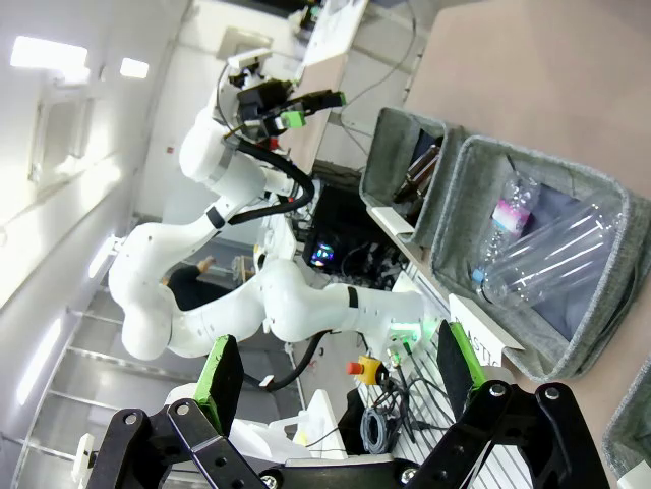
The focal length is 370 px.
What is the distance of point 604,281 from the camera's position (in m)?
0.26

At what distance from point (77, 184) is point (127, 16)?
1.81 metres

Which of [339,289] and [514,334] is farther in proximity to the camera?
[339,289]

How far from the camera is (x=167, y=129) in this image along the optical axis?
4616 millimetres

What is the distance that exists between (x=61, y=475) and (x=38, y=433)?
0.41 meters

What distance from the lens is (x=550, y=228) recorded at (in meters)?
0.41

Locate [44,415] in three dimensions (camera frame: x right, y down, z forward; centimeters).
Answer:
(-239.8, 136.5, 220.1)

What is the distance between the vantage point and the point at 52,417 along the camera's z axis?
2237 millimetres

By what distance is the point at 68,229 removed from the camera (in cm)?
289.8

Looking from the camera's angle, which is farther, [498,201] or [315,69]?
[315,69]

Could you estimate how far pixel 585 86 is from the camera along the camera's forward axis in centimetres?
37.1

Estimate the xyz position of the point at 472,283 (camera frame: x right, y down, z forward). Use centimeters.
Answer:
(21.1, 4.7, 52.1)

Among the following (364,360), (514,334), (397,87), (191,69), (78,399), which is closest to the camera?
(514,334)

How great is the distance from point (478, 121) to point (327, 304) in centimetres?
47.3

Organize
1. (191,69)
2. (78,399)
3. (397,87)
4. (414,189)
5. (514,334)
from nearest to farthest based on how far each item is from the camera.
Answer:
(514,334) < (414,189) < (397,87) < (78,399) < (191,69)

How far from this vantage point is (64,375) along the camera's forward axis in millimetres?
2649

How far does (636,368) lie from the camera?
10.76 inches

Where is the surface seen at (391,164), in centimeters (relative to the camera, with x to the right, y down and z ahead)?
(13.0, -18.7, 77.2)

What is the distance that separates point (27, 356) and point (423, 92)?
3384 mm

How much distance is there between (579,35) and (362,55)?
5.114ft

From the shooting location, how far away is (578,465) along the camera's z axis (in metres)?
0.07

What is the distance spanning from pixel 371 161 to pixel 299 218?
1.42 m

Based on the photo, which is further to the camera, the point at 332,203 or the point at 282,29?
the point at 282,29
